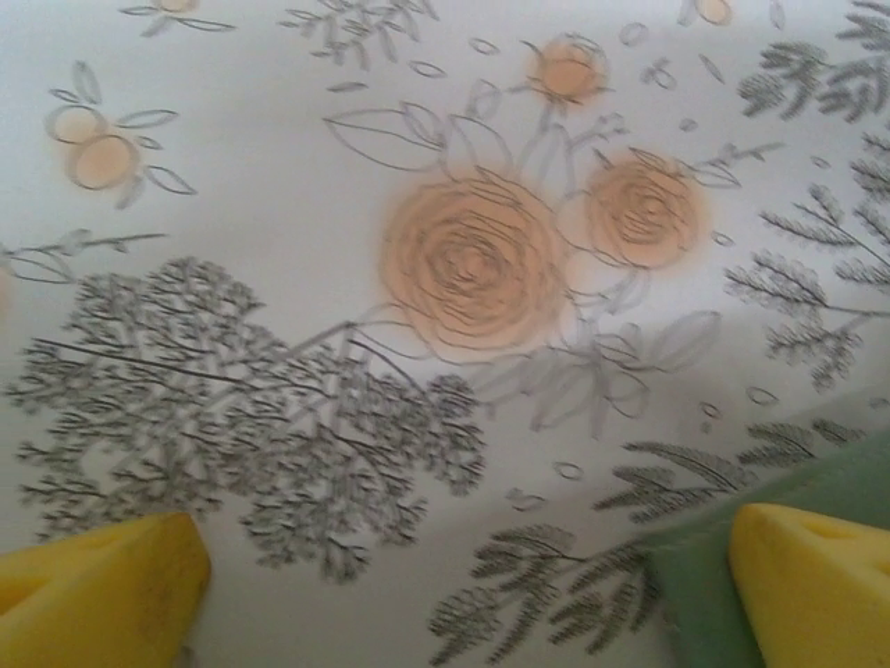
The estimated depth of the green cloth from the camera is 98 millimeters.
